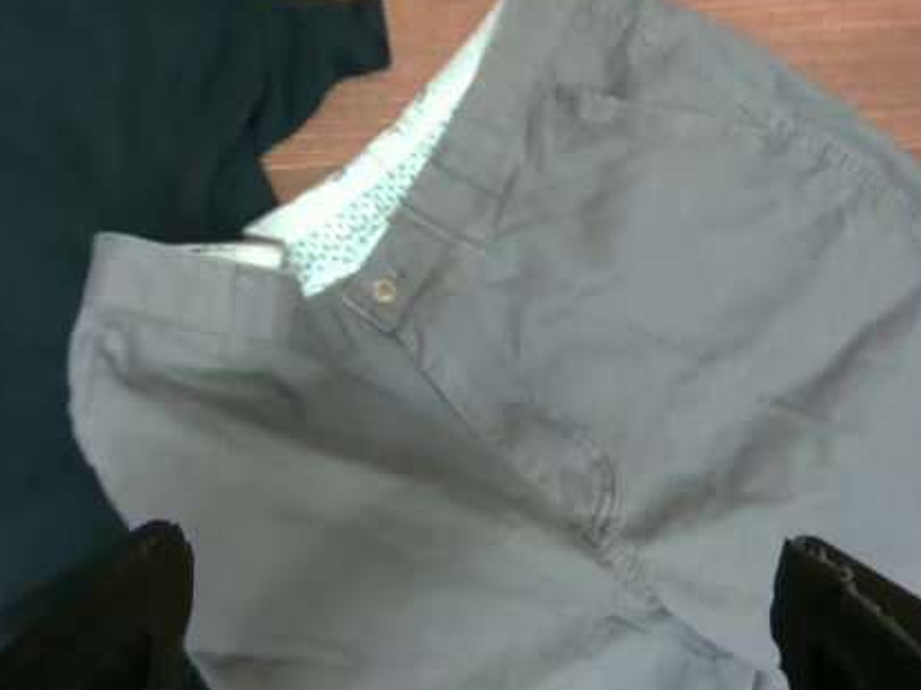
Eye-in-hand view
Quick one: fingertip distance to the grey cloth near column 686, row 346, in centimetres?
37.2 cm
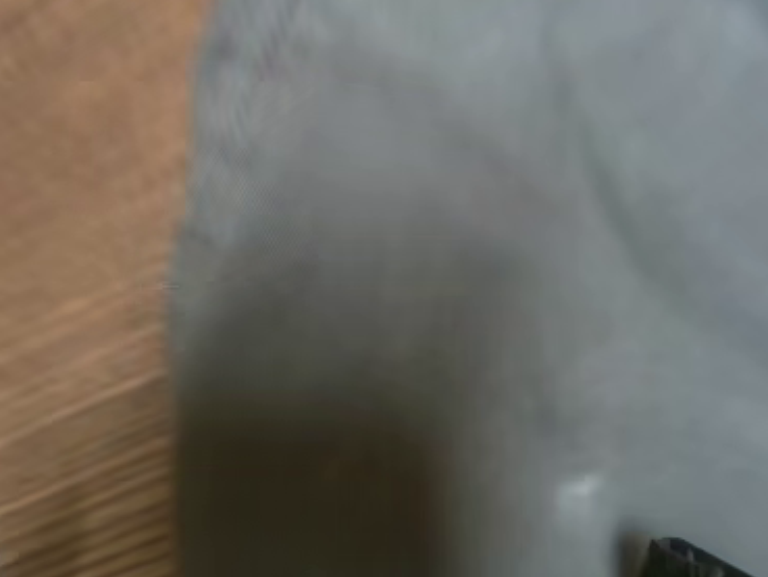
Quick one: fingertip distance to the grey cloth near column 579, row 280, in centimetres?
7.8 cm
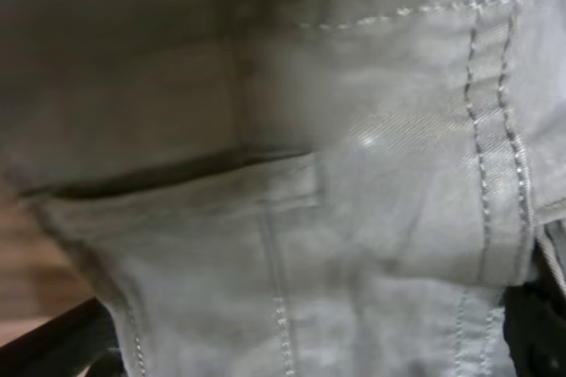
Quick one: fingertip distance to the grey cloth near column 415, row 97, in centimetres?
5.2 cm
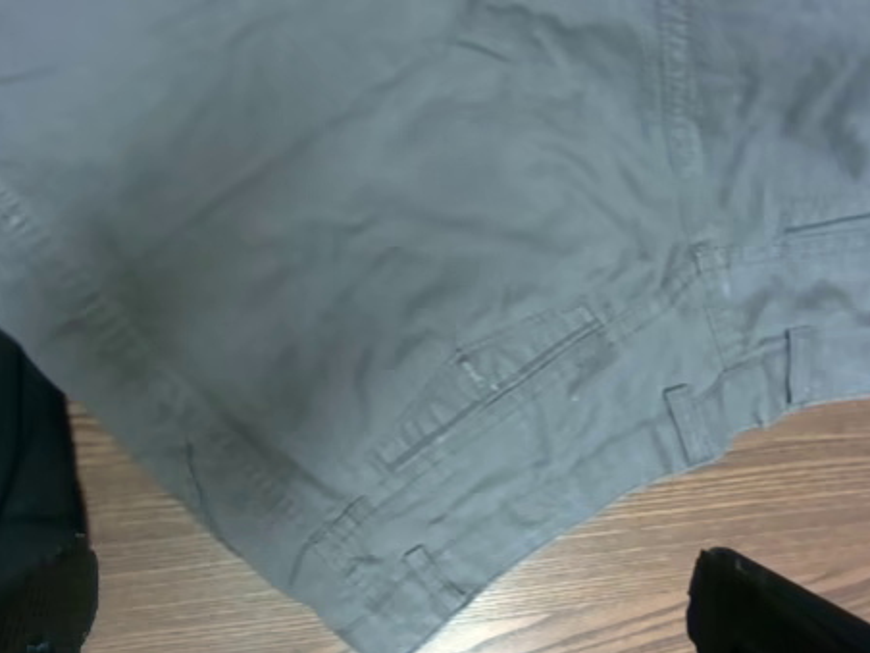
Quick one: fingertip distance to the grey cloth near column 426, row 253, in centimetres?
22.9 cm
